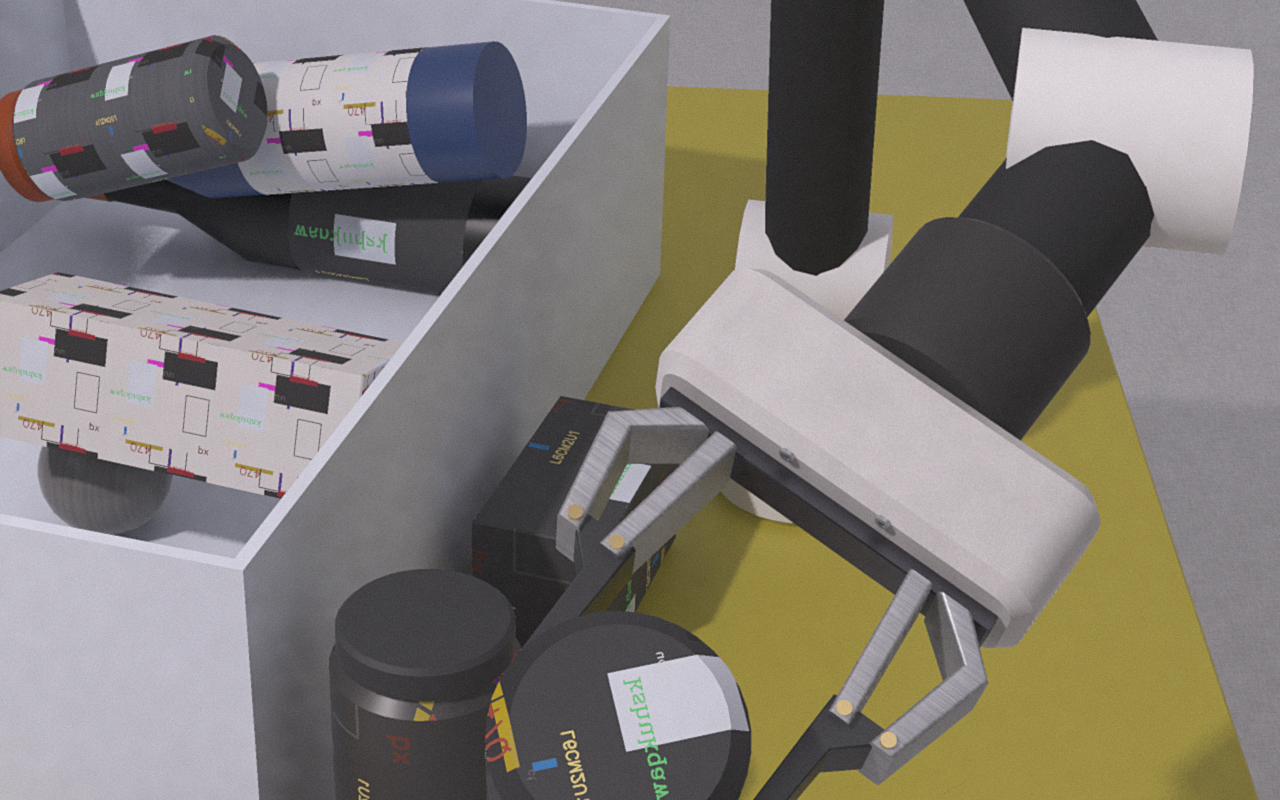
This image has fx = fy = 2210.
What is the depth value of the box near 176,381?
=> about 99.1cm
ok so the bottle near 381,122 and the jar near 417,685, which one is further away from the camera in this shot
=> the bottle
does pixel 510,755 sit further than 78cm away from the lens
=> no
